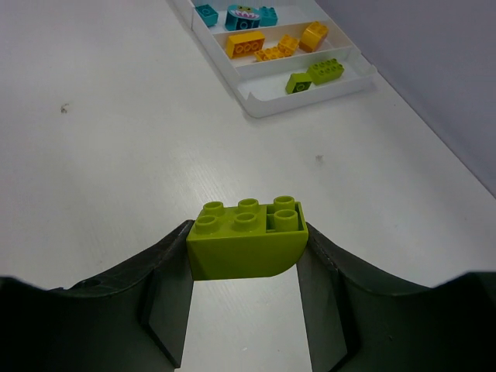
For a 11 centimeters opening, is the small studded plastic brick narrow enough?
yes
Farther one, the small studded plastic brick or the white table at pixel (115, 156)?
the white table
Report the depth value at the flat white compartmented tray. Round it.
approx. 48 centimeters
